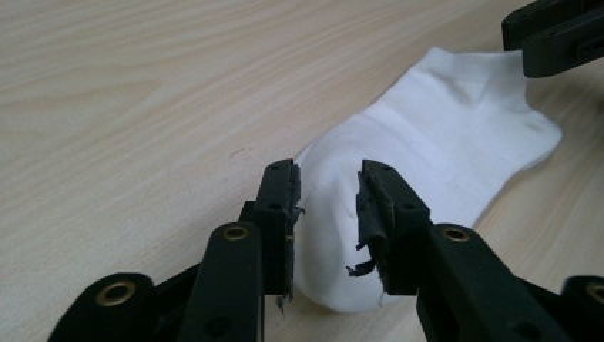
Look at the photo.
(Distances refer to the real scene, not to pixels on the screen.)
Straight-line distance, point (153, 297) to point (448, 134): 17 centimeters.
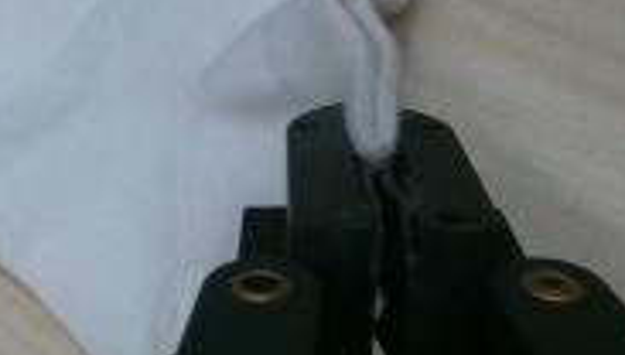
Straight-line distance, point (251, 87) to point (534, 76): 5 centimeters.
